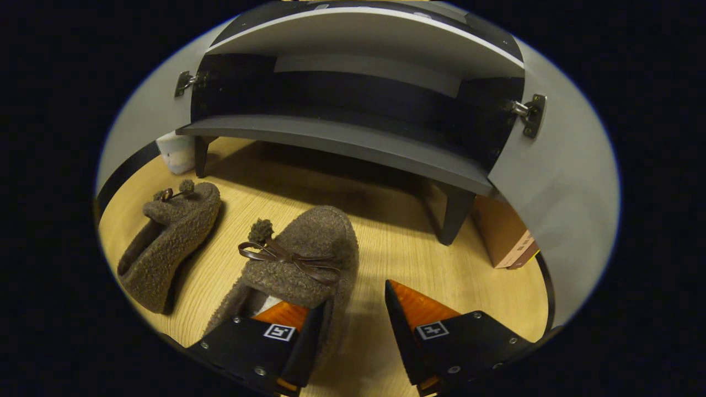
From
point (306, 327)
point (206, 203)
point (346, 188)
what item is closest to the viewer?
point (306, 327)

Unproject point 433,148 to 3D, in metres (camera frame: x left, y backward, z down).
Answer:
(-0.109, -0.211, -0.084)

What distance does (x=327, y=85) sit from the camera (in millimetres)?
313

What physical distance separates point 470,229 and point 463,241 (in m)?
0.046

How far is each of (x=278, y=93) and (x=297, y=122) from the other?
263mm

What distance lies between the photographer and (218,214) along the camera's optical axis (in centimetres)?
19.1

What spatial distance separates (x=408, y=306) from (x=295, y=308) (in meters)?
0.073

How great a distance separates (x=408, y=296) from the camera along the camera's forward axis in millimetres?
104

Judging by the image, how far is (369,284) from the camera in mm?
167

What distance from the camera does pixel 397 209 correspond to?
27.2cm

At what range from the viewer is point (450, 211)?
21.2cm

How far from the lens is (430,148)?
0.670ft

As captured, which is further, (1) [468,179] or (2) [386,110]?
(2) [386,110]

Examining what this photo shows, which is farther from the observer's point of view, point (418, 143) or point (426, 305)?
point (418, 143)

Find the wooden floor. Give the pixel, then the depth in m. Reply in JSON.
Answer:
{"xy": [397, 242], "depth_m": 0.218}

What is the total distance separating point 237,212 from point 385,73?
16.09 inches

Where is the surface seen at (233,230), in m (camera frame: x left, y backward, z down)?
(0.150, -0.180, 0.039)

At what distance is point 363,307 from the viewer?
0.476 ft
